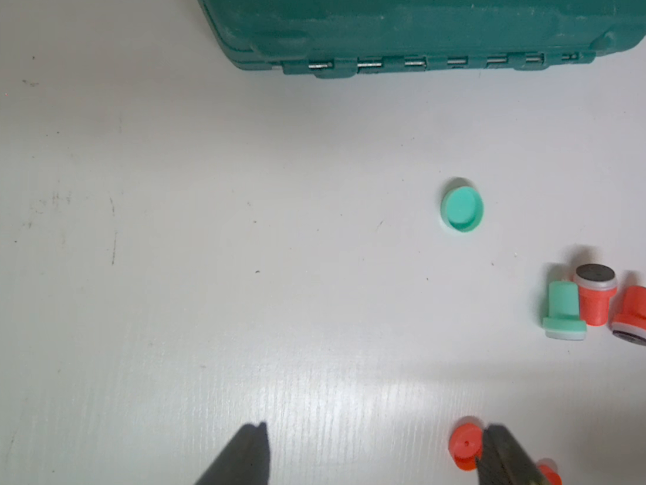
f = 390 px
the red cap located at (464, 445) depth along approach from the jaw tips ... 4.3in
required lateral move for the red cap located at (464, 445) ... right
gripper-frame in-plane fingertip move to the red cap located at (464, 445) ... 2.3in to the right, 6.0in down
